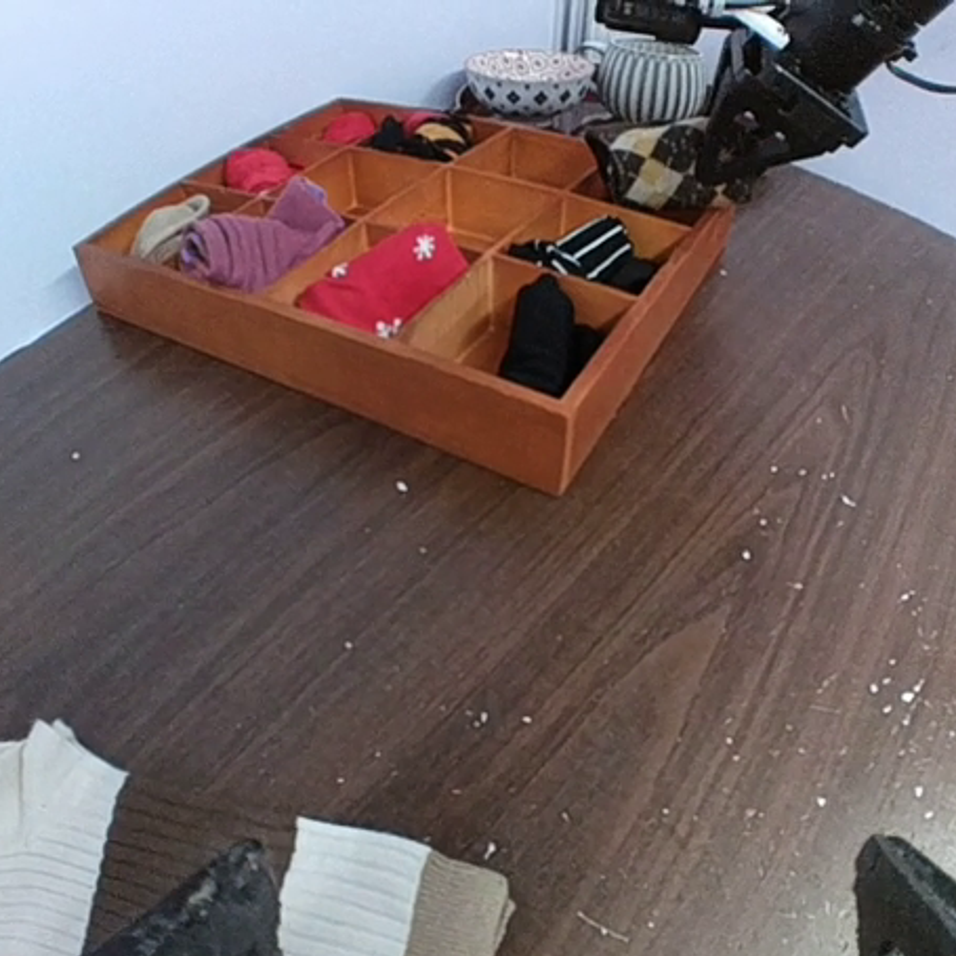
### Say whether the arm needs to shift left or right to align with the tray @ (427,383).
Left

### distance from camera to the tray?
About 29.0 centimetres

